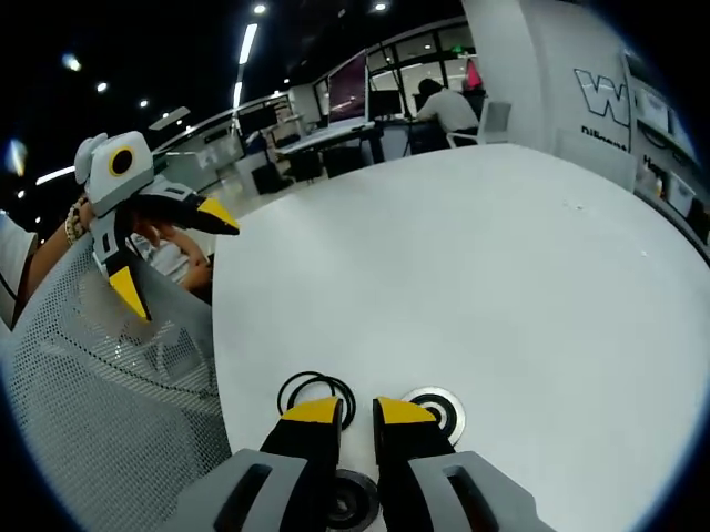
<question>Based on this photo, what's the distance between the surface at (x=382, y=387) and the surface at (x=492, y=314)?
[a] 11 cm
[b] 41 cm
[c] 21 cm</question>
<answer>a</answer>
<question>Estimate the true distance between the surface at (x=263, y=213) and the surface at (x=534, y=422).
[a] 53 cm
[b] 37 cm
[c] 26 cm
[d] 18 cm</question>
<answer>a</answer>
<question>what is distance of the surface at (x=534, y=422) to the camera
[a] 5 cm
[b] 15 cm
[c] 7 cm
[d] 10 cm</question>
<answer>d</answer>
